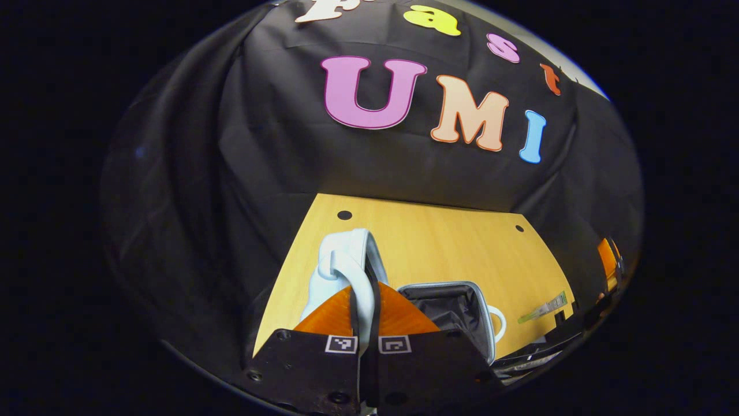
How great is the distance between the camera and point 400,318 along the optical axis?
9.3 cm

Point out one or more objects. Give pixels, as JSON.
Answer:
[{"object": "light wooden bench", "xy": [450, 243]}]

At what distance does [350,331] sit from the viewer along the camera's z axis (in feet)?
0.262

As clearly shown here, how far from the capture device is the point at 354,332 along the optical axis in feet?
0.259

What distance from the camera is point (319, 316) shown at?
0.091 m
